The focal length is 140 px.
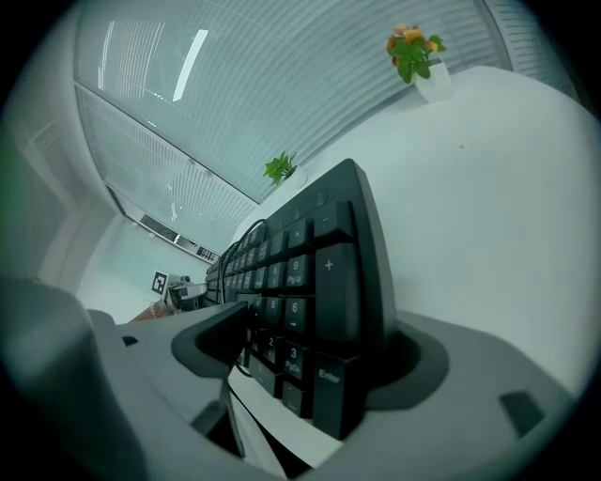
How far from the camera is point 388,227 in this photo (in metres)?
0.14

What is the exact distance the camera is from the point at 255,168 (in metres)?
0.50

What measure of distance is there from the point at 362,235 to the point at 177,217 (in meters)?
1.32

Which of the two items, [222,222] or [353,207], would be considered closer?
[353,207]

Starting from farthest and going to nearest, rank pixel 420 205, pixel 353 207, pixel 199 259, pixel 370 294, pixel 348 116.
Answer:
pixel 199 259 → pixel 348 116 → pixel 420 205 → pixel 353 207 → pixel 370 294

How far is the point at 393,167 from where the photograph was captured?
0.16 meters

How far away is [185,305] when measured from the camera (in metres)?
0.27

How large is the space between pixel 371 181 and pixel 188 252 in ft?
8.18

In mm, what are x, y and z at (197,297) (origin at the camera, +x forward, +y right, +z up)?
(267, -233, -131)

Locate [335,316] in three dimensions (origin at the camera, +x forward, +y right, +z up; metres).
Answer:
(0.068, 0.018, -0.040)

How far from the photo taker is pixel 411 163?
0.14m

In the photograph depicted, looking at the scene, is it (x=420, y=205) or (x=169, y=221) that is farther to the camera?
(x=169, y=221)

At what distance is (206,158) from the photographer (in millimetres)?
478

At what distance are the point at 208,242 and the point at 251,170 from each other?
0.92m

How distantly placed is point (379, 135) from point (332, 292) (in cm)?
29.2

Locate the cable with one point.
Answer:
[233,246]

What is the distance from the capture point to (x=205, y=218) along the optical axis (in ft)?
2.73

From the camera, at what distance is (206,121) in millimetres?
350
